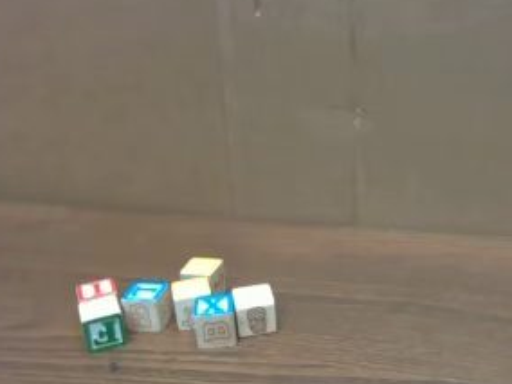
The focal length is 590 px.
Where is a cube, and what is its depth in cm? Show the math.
Pixel: (213, 318)
Endpoints: (211, 294), (217, 346)
Apparent size = √((217 − 211)² + (346 − 294)²) = 52 px
True size ≈ 4.0 cm
Distance = focal length × true size ÷ apparent size = 590 × 4.0 ÷ 52 = 45.4 cm
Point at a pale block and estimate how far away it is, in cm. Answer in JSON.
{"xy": [202, 265], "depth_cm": 51.3}
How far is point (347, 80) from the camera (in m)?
0.590
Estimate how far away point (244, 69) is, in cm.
61.7
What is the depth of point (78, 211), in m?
0.742
